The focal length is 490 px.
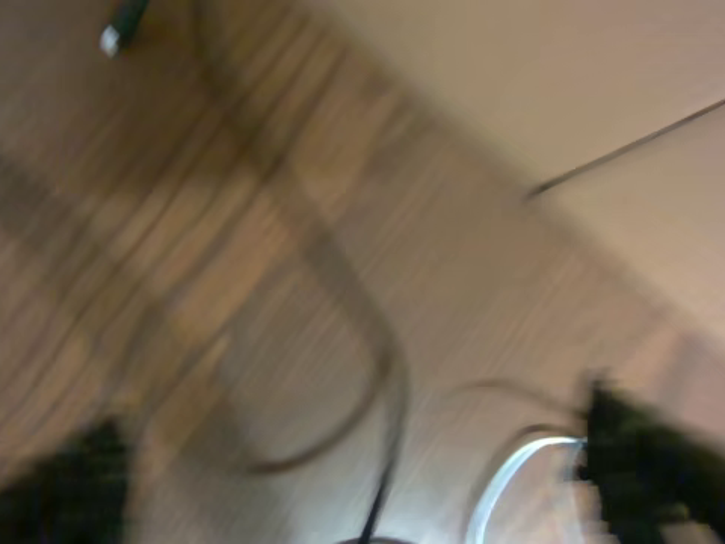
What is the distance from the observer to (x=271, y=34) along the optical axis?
240 millimetres

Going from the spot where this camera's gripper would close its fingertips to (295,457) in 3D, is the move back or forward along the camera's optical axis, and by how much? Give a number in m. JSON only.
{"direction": "forward", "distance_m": 0.128}

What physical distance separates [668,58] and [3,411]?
28.7cm

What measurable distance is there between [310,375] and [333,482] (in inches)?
1.98

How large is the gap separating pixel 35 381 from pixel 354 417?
0.141 metres

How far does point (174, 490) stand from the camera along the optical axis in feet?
0.693

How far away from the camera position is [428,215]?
247 mm

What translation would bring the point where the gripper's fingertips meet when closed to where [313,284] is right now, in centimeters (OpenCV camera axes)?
(-1.9, -2.8, 13.7)

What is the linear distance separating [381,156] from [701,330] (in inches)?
7.74

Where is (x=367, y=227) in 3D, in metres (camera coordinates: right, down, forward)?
(0.002, -0.022, 0.240)

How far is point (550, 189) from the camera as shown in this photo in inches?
10.22

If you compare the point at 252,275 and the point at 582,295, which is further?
the point at 582,295

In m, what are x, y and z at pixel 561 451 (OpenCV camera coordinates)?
(0.100, 0.090, 0.250)

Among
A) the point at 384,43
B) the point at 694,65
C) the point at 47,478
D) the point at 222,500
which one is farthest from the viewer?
the point at 384,43

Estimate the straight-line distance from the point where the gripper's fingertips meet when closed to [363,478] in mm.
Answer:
147

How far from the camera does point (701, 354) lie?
0.270m

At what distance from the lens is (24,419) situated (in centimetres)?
20.2

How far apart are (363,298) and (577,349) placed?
0.377 ft

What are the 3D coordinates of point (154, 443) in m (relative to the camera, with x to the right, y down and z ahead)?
(-0.092, 0.076, 0.212)

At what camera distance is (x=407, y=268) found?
9.52 inches

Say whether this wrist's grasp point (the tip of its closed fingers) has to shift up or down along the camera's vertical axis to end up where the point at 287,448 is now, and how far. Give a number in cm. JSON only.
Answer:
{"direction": "down", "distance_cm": 4.6}

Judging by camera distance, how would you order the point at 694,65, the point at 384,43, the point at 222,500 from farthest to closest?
the point at 384,43
the point at 222,500
the point at 694,65

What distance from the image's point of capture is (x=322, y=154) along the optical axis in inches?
9.41

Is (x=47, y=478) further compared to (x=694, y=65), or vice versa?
(x=694, y=65)

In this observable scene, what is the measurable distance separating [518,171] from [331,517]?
194 mm

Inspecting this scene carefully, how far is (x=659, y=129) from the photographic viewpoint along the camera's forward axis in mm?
189
